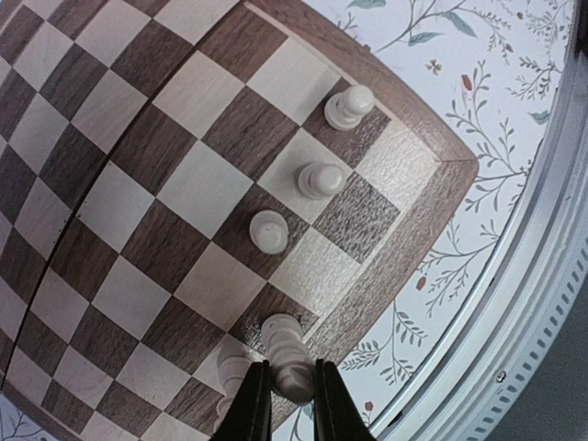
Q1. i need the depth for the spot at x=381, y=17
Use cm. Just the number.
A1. 15.4

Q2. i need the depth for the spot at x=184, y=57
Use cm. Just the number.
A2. 11.9

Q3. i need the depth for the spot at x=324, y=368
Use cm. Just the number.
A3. 8.2

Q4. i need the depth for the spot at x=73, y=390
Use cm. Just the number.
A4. 12.4

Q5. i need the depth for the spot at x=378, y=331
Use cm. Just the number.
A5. 16.8

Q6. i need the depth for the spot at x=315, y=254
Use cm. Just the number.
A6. 13.4

